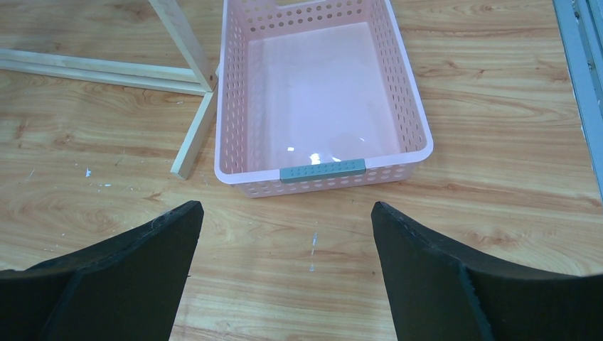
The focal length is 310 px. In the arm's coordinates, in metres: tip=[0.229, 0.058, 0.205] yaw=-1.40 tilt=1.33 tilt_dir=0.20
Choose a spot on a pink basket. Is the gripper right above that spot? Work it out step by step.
Pink basket: at (323, 128)
Spot straight below the gripper: (319, 268)
Error right in the picture ≈ 0.010 m
Error up in the picture ≈ 0.175 m
Picture right, in the arm's axes = (cos(yaw), sin(yaw)) = (cos(-1.40), sin(-1.40)) = (0.170, -0.985)
Picture up, in the arm's axes = (-sin(yaw), cos(yaw)) = (0.985, 0.170)
Move = error right × picture right + error up × picture up = 0.010 × (0.170, -0.985) + 0.175 × (0.985, 0.170) = (0.174, 0.020) m
Target = tip + move = (0.229, 0.058) + (0.174, 0.020) = (0.403, 0.078) m
Distance to move = √(0.174² + 0.020²) = 0.175 m
Lined up (within 0.02 m)? 0.175 ≥ 0.02, so no
